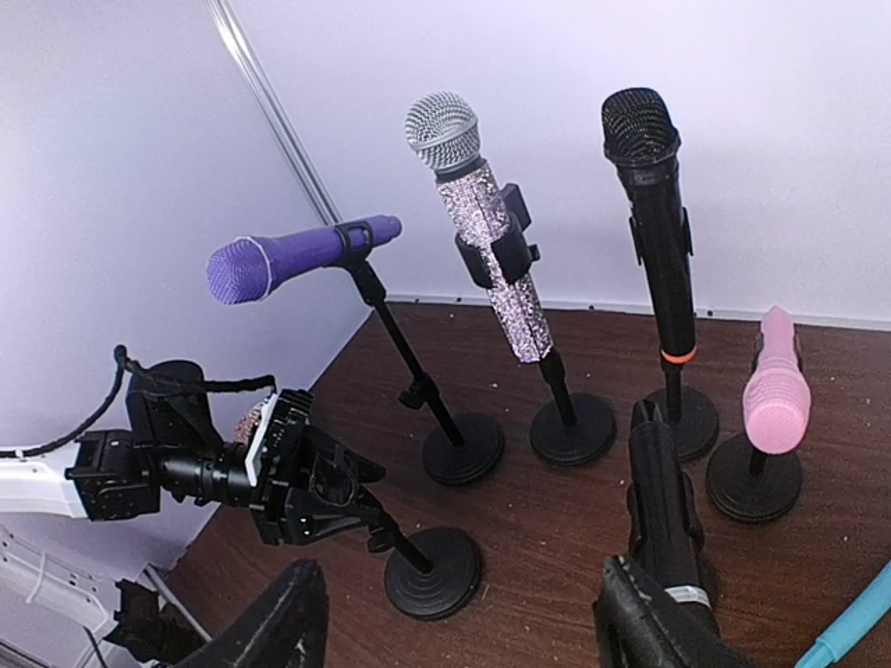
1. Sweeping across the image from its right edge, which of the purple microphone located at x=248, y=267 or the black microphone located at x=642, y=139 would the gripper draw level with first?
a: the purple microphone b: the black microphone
b
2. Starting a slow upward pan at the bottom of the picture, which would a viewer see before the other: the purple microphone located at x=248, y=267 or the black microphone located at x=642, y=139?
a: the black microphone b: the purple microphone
b
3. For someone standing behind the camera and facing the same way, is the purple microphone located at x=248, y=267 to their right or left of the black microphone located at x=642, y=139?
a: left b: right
a
